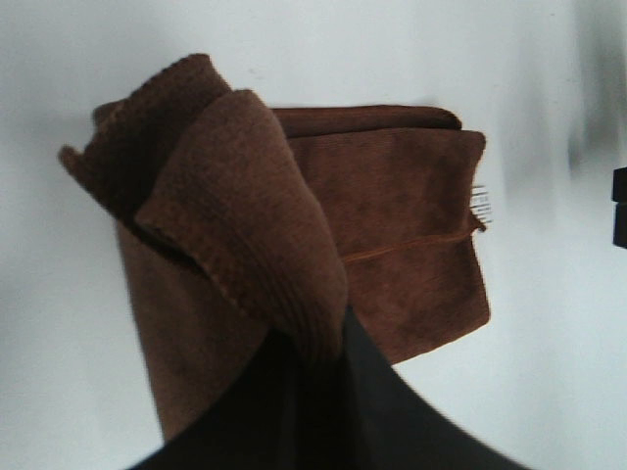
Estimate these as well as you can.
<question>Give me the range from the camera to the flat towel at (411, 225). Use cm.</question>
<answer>Roughly 28.3 cm</answer>
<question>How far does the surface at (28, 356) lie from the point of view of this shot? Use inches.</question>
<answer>Roughly 7.4 in</answer>
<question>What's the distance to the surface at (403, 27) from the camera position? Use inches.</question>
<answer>Roughly 10.9 in</answer>
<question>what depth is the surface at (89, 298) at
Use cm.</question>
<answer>Roughly 19.8 cm</answer>
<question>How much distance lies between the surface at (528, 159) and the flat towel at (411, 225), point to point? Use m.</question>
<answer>Roughly 0.115 m</answer>
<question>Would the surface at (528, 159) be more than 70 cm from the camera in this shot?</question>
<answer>No</answer>
